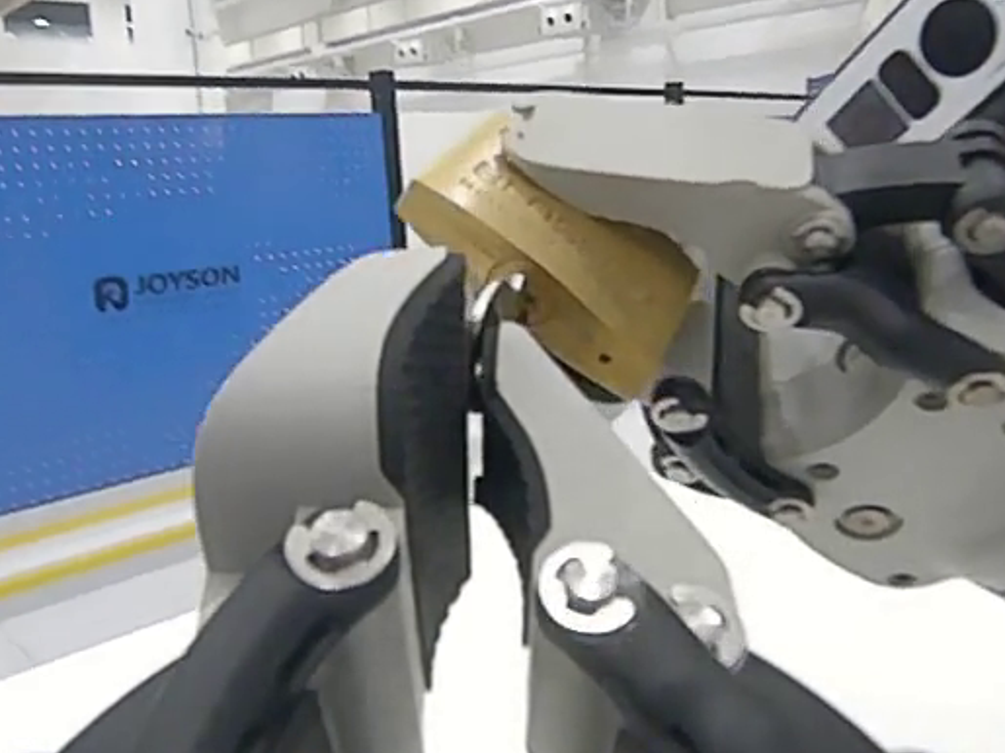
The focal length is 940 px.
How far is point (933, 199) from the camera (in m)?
0.139
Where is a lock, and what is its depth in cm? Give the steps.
Position in the image: (574, 264)
Opposite edges: (431, 164), (669, 342)
Size in the image = √((669 - 431)² + (342 - 164)²) = 297 px
Actual size ≈ 4.6 cm
Depth = focal length · actual size / size in the image = 940 · 4.6 / 297 = 14.6 cm
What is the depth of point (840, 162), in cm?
14.5
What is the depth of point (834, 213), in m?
0.139
